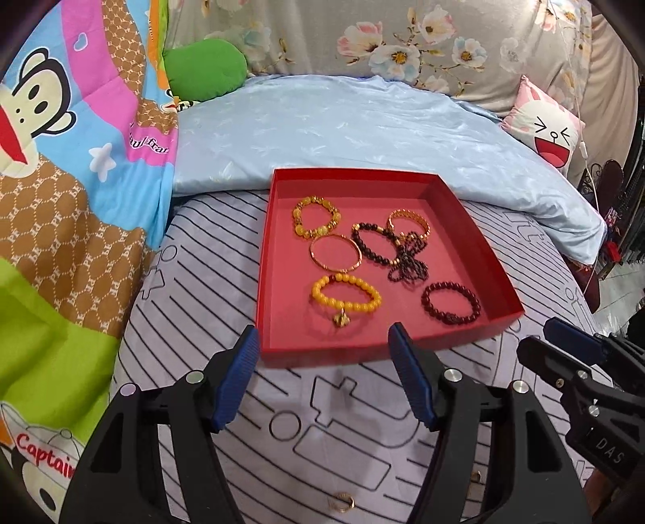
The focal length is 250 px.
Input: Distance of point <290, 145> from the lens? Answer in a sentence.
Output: Looking through the camera, point <290, 145> is about 0.377 m away.
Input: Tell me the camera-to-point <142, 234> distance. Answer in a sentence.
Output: Along the camera's viewing axis, point <142, 234> is 0.257 m out.
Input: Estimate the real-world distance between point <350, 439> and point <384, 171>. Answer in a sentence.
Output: The segment joining point <350, 439> and point <384, 171> has a length of 0.314 m.
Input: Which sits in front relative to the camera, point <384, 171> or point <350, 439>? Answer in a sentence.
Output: Comparing point <384, 171> and point <350, 439>, the smaller distance from the camera belongs to point <350, 439>.
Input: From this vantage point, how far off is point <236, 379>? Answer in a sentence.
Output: The camera is separated from point <236, 379> by 0.081 m.
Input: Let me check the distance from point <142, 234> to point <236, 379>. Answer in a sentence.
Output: The estimated distance from point <236, 379> to point <142, 234> is 0.277 m.
